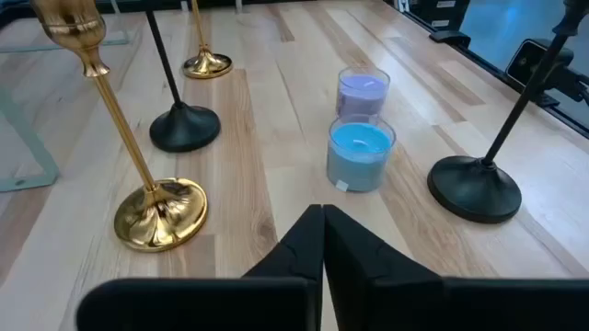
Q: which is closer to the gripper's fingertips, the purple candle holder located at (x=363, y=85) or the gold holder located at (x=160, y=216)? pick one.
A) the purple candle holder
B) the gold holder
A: B) the gold holder
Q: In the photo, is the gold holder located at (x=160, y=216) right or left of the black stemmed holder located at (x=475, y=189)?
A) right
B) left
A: B) left
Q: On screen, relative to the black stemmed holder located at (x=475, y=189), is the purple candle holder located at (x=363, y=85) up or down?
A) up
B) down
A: A) up
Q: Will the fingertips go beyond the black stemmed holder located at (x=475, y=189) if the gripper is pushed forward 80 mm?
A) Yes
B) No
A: B) No
